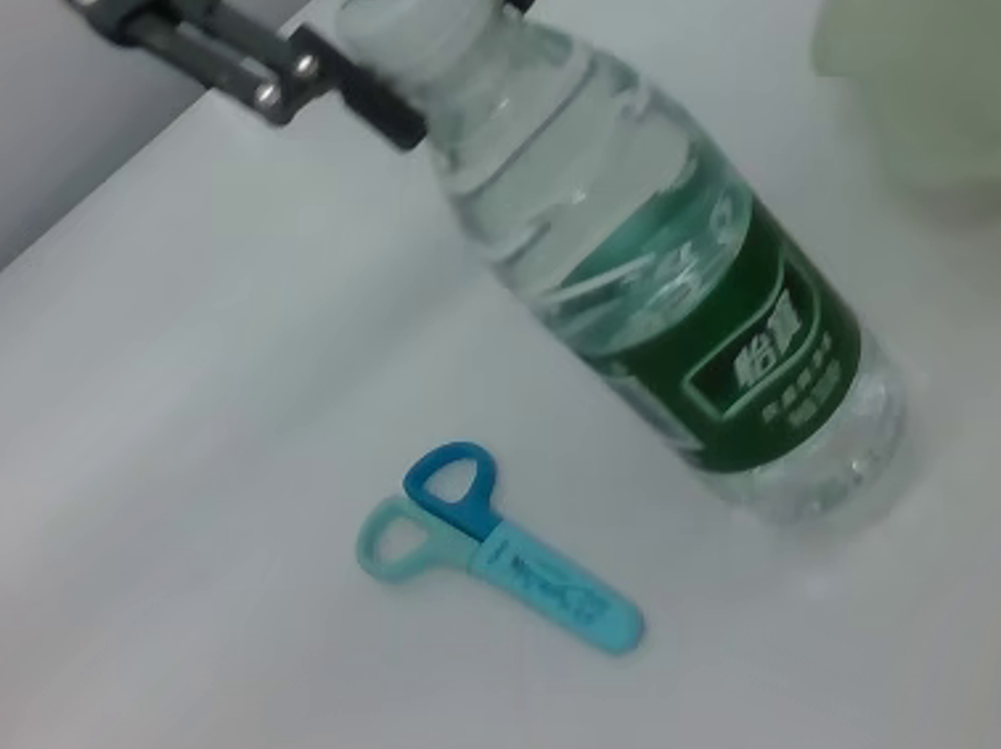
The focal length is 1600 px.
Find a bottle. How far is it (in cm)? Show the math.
Position in the image: (599, 205)
Edge pixels: (530, 306), (707, 138)
Size in pixels = √((707 − 530)² + (306 − 138)²) = 244 px
True size ≈ 5.5 cm
Depth = focal length × true size / size in pixels = 1600 × 5.5 / 244 = 36.1 cm
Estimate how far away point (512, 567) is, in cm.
46.3
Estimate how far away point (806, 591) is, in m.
0.409
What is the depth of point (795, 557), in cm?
41.8
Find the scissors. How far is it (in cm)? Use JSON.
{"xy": [472, 538], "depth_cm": 48.2}
